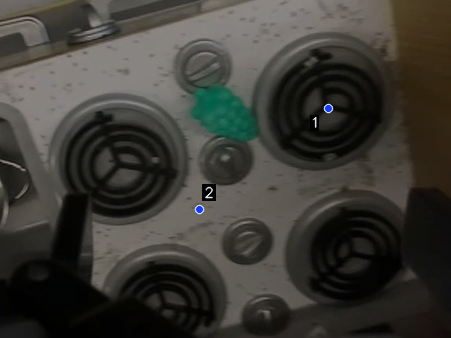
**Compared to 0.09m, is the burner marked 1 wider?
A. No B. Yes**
B

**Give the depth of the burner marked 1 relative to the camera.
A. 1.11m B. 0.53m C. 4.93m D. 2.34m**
B

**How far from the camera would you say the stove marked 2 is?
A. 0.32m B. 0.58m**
B

